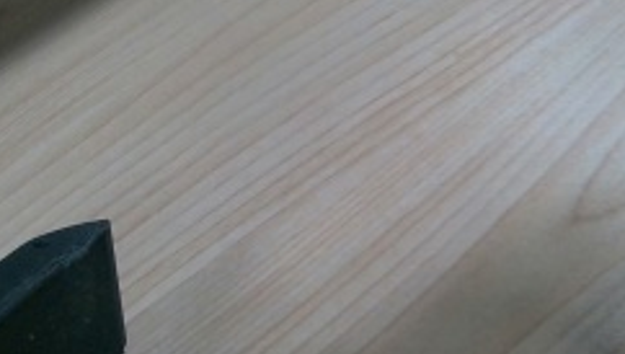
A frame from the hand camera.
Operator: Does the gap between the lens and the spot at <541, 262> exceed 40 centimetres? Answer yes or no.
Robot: no
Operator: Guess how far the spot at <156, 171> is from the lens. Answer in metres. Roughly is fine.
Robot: 0.20 metres
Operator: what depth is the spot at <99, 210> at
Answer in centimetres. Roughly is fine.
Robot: 20 centimetres
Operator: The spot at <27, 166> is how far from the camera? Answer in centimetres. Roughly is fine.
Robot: 22 centimetres
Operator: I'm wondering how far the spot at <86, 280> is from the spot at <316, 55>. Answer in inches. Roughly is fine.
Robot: 6 inches
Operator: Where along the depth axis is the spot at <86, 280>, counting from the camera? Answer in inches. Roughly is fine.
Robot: 3 inches
